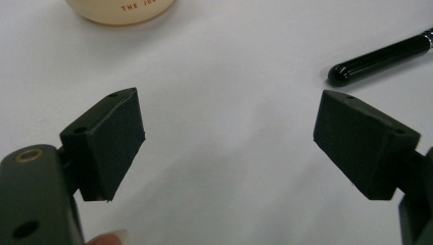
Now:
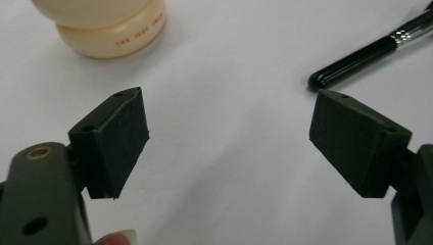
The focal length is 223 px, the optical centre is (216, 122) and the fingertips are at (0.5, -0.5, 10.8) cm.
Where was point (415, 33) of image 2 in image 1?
out of view
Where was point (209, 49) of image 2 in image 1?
[223, 29]
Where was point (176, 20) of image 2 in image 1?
out of view
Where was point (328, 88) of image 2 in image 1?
[350, 83]
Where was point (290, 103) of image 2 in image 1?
[307, 95]
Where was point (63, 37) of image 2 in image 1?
out of view
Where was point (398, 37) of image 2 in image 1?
[432, 38]
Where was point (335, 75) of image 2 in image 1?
[359, 69]
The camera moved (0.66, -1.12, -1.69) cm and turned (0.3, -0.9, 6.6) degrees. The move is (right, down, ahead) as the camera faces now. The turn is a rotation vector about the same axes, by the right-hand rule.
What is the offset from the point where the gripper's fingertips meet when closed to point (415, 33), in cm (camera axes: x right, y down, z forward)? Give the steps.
In image 1: out of view, so can't triangulate
Depth ≈ 18.2 cm
Right of the camera ≈ 16.4 cm
Down from the camera ≈ -7.4 cm
From the fingertips = (right, down, depth) - fingertips = (16.4, -7.4, 18.2) - (0.5, -0.5, 10.8) = (15.9, -6.9, 7.4) cm
If I closed now, would that point be between the fingertips? no
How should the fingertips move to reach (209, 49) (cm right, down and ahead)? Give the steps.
In image 1: (223, 29)
Lens distortion: small
With the camera's turn undone = (223, 29) rotated by (-0.3, 0.9, -6.6) degrees = (216, 30)
Parallax in y = 30 - 49 = -19 px
Pixels from centre = 30 - 122 = -92 px
Depth = (focal length * move down - pixels from centre * move ahead) / parallax = (223 * (-1.12) - (-92) * (-1.69)) / (-19) = (-249.76 - 155.48) / (-19) = -405.24 / (-19) = 21.3 cm
Right of the camera = (x - centre x) * depth / focal length = (209 - 216) * 21.3 / 223 = -0.7 cm
Down from the camera = (y - centre y) * depth / focal length = (49 - 122) * 21.3 / 223 = -7.0 cm
From the fingertips = (right, down, depth) - fingertips = (-0.7, -7.0, 21.3) - (0.5, -0.5, 10.8) = (-1.2, -6.5, 10.5) cm
If I closed now, would that point be between the fingertips? no
